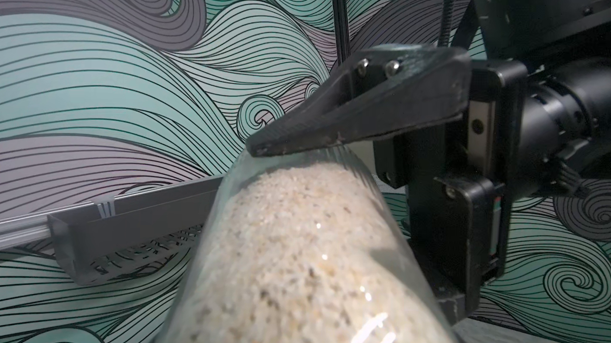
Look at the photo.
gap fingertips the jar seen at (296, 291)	41 millimeters
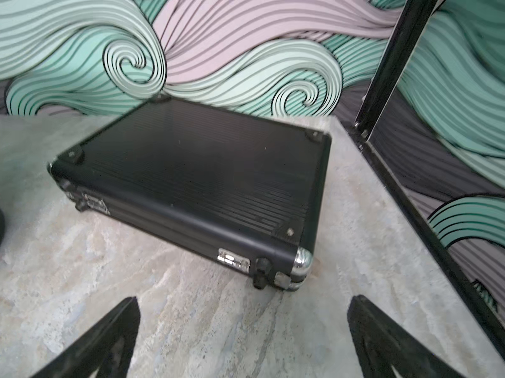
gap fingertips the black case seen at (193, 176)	161 millimeters
